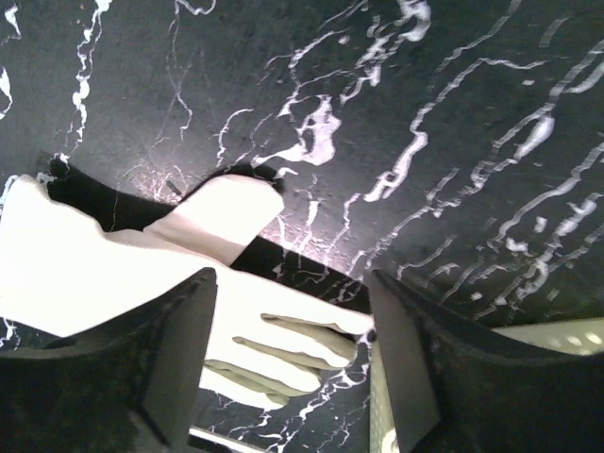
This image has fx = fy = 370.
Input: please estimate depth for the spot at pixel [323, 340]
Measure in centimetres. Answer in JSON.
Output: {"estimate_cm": 28.3}
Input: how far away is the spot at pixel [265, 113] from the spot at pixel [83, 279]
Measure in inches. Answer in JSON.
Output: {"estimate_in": 6.2}
